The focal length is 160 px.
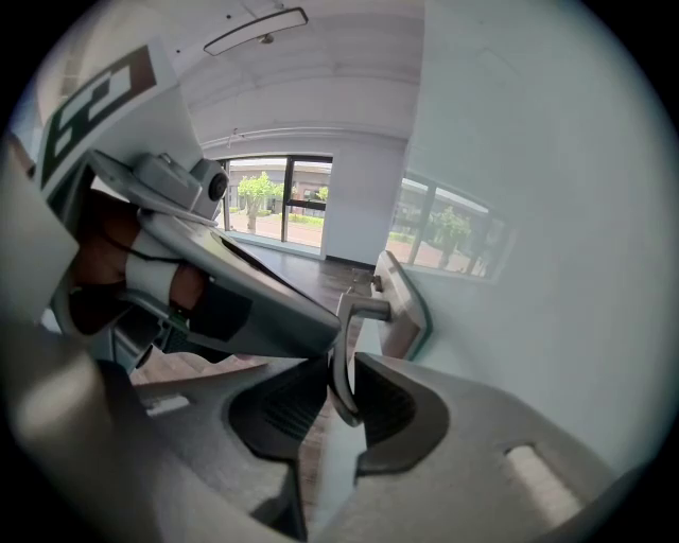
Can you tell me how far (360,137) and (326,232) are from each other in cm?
158.4

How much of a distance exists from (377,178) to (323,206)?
41.26 inches

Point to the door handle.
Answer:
[366,310]

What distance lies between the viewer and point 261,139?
2.191 m

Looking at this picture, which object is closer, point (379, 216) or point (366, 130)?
point (366, 130)

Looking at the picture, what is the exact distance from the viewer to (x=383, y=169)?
2.089 m

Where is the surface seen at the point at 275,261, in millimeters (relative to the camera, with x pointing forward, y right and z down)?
(2473, -1088, -169)

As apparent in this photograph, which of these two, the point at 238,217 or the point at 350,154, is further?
the point at 238,217

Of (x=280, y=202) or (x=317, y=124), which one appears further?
(x=280, y=202)

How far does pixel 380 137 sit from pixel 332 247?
6.205 feet

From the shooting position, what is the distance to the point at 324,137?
2059 mm

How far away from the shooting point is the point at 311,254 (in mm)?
2808

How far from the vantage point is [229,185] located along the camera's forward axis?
9.298ft

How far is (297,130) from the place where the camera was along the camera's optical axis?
6.015 ft

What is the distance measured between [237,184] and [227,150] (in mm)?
745

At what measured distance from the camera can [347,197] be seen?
2363mm

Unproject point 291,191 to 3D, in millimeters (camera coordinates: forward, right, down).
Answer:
(2711, -951, -1493)

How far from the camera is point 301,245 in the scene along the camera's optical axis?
302.5cm

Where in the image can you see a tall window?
[277,202]
